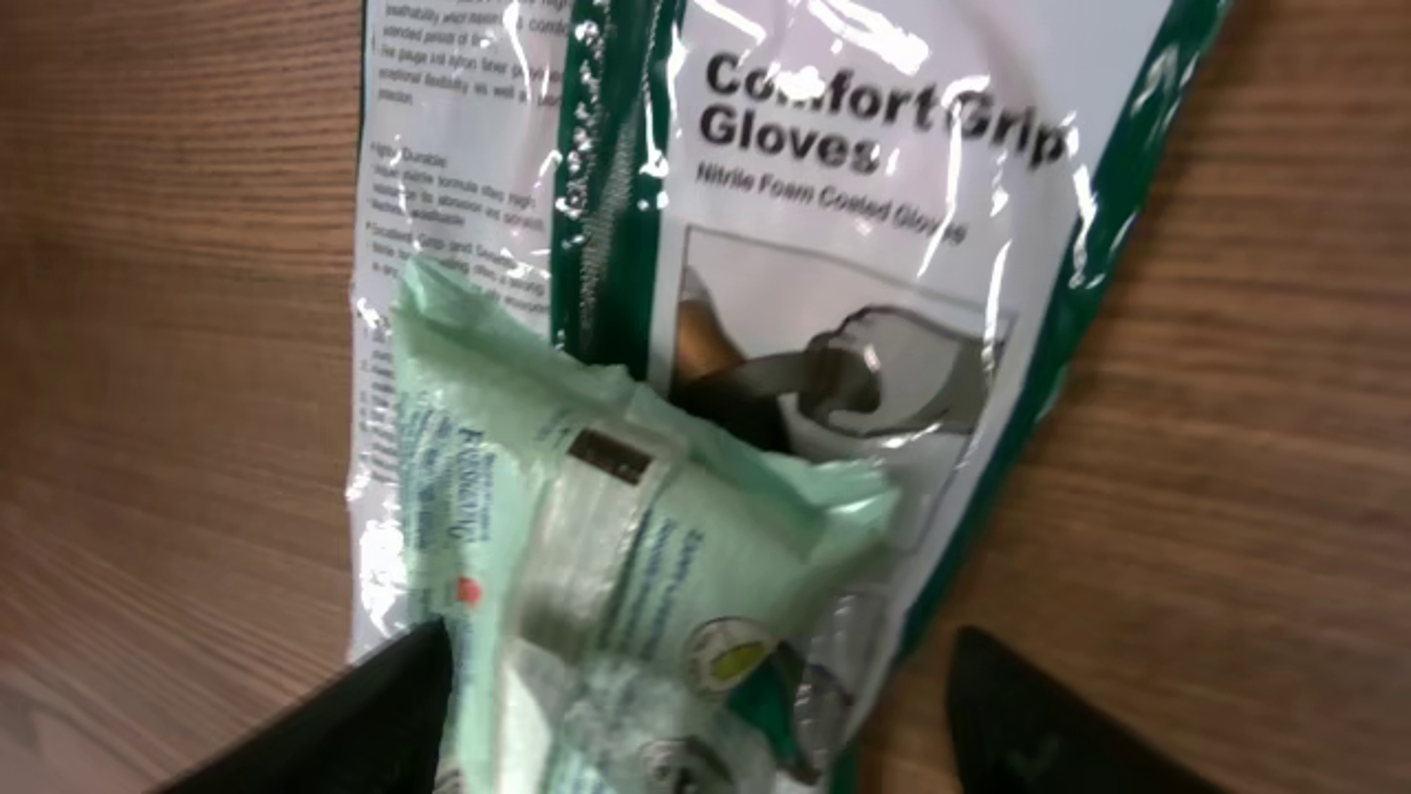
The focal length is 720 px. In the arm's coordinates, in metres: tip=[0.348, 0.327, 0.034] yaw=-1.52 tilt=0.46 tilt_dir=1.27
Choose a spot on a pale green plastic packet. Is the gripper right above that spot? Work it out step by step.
Pale green plastic packet: at (629, 552)
Going straight down, the gripper lands at: (697, 657)
Gap right in the picture ≈ -0.007 m
Gap up in the picture ≈ 0.015 m
Picture right, in the arm's axes = (cos(yaw), sin(yaw)) = (cos(-1.52), sin(-1.52)) = (0.051, -0.999)
Picture up, in the arm's axes = (-sin(yaw), cos(yaw)) = (0.999, 0.051)
Move = gap right · picture right + gap up · picture up = -0.007 · (0.051, -0.999) + 0.015 · (0.999, 0.051) = (0.015, 0.008) m
New position = tip + move = (0.348, 0.327) + (0.015, 0.008) = (0.363, 0.335) m
Length of the move = √(0.015² + 0.008²) = 0.017 m
Lined up (within 0.02 m)? 0.017 < 0.02, so yes
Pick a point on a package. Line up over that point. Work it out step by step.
Package: at (785, 199)
Going straight down, the gripper lands at: (697, 657)
Gap right in the picture ≈ 0.001 m
Gap up in the picture ≈ 0.058 m
Picture right, in the arm's axes = (cos(yaw), sin(yaw)) = (cos(-1.52), sin(-1.52)) = (0.051, -0.999)
Picture up, in the arm's axes = (-sin(yaw), cos(yaw)) = (0.999, 0.051)
Move = gap right · picture right + gap up · picture up = 0.001 · (0.051, -0.999) + 0.058 · (0.999, 0.051) = (0.058, 0.002) m
New position = tip + move = (0.348, 0.327) + (0.058, 0.002) = (0.406, 0.329) m
Length of the move = √(0.058² + 0.002²) = 0.058 m
Lined up already (within 0.02 m)? 0.058 ≥ 0.02, so no
